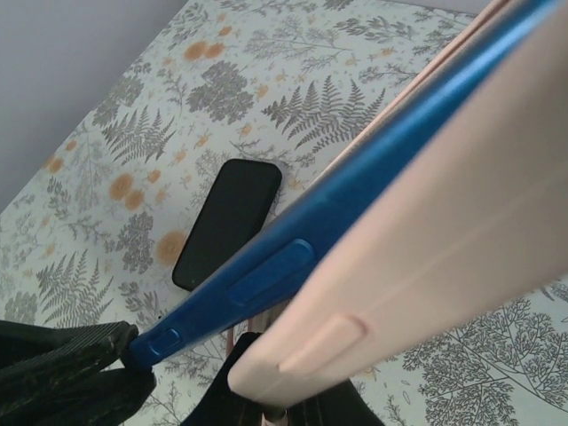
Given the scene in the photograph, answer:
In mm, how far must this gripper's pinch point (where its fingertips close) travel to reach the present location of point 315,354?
36

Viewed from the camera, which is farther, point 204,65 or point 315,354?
point 204,65

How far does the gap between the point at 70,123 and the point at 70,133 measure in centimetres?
1.8

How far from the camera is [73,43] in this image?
2.011 feet

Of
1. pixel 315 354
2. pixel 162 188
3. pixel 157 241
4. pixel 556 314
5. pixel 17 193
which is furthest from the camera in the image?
pixel 17 193

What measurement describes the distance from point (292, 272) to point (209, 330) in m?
0.029

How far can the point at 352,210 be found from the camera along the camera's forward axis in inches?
2.39

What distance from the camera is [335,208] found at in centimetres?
6.2

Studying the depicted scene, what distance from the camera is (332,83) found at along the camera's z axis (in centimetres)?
43.3

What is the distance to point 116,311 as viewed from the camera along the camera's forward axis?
1.361ft

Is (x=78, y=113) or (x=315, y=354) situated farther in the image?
(x=78, y=113)

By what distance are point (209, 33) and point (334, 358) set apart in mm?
619

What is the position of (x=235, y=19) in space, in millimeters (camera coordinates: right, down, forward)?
(-73, -292, 573)

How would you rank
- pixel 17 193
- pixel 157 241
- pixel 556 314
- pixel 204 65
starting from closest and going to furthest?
pixel 556 314, pixel 157 241, pixel 204 65, pixel 17 193

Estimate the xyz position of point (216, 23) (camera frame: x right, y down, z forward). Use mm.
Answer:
(-104, -294, 589)

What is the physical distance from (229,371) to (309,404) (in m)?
0.016

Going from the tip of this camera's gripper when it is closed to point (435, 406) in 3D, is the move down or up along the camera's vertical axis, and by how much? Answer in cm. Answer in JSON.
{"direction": "down", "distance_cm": 9.8}

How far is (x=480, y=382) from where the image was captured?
0.257 m

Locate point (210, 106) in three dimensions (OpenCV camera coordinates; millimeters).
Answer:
(-97, -140, 504)

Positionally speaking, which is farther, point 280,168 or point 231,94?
point 231,94

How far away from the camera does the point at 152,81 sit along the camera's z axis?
59.2 centimetres

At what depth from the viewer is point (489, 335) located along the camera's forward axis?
0.876 feet

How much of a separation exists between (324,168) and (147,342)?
1.022ft

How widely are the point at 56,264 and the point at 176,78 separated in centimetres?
31.2

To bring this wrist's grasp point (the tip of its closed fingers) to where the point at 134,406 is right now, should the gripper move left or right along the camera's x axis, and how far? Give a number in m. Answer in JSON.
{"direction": "left", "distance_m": 0.037}

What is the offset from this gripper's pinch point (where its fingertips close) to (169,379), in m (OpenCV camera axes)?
(-0.107, 0.121, 0.256)

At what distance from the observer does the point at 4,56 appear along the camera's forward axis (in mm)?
560
